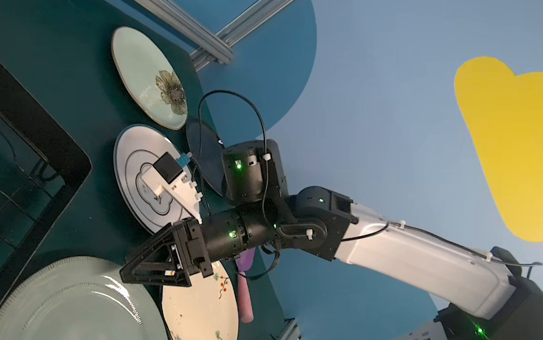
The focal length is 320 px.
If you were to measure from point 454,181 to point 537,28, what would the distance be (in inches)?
11.72

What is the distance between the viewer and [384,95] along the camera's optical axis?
0.816 m

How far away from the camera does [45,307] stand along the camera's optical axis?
0.269 meters

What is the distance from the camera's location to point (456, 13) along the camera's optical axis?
30.67 inches

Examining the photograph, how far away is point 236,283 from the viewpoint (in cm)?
63.6

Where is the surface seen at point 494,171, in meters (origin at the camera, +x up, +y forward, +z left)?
(-0.011, 0.742, -0.446)

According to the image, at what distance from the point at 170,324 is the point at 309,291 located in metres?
0.488

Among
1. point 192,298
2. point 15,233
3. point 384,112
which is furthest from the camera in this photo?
point 384,112

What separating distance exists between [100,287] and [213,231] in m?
0.146

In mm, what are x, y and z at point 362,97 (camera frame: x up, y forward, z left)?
(153, 830, -208)

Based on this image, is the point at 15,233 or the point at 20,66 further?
the point at 20,66

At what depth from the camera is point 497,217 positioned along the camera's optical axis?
735mm

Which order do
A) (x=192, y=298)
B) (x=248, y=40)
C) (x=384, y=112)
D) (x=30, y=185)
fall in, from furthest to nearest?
(x=248, y=40) > (x=384, y=112) > (x=192, y=298) > (x=30, y=185)

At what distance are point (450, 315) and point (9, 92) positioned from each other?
0.569m

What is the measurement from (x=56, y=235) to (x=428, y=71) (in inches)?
30.87

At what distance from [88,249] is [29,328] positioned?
11.2 cm

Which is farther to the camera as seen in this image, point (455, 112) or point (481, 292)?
point (455, 112)

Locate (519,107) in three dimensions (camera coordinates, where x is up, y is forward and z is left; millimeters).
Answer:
(108, 736, -478)

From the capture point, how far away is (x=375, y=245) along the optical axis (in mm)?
371

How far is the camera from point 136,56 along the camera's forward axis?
0.618 metres

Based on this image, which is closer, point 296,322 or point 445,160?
point 445,160

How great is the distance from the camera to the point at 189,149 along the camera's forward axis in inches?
26.50

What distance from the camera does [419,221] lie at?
2.551 ft
